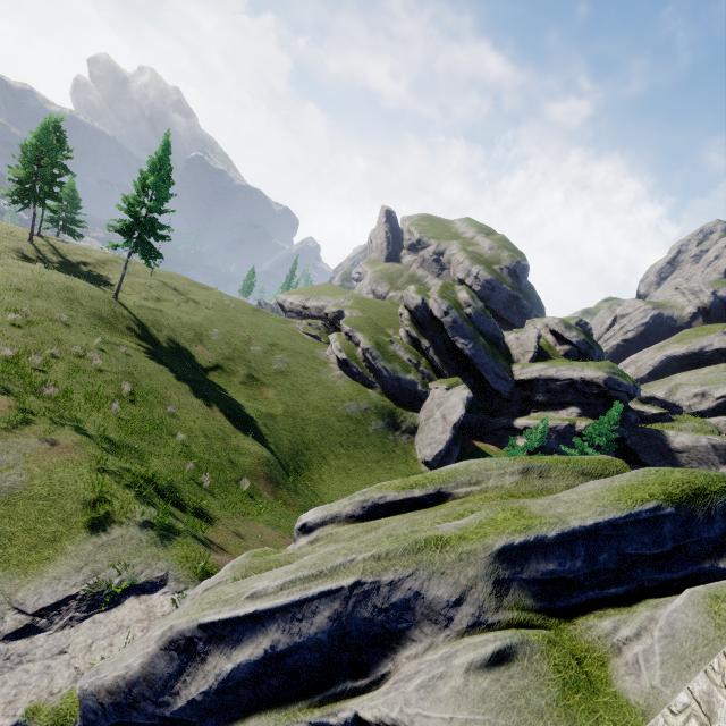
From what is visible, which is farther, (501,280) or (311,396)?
(501,280)

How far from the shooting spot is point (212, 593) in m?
6.08

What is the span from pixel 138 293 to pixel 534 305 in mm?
66650

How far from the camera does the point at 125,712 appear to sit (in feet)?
18.6

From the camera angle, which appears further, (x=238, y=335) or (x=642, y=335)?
(x=642, y=335)

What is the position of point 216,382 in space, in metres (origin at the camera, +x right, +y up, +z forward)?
(-13.10, -1.77, 32.38)

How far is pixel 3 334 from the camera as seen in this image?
19750 millimetres

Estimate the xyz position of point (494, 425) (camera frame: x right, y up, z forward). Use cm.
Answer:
(1570, -754, 4350)

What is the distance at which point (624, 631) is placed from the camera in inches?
187

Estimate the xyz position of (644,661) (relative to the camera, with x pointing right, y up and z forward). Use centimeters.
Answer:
(339, -360, 437)

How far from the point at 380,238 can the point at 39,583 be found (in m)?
79.0

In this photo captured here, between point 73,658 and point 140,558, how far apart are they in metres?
2.42

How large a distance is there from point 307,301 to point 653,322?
63761 millimetres

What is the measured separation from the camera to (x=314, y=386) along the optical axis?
40.1 meters

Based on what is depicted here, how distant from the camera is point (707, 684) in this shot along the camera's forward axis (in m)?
3.10

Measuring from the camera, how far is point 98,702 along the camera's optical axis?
580 centimetres

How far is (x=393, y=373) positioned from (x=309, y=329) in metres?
16.9

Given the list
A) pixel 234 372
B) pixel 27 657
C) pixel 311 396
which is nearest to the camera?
pixel 27 657

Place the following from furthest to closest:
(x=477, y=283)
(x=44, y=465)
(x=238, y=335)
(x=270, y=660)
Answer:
(x=477, y=283), (x=238, y=335), (x=44, y=465), (x=270, y=660)

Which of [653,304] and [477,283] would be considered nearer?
[477,283]

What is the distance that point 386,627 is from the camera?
5156 mm

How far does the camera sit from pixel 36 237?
42.9 meters

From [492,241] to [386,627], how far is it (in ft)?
255
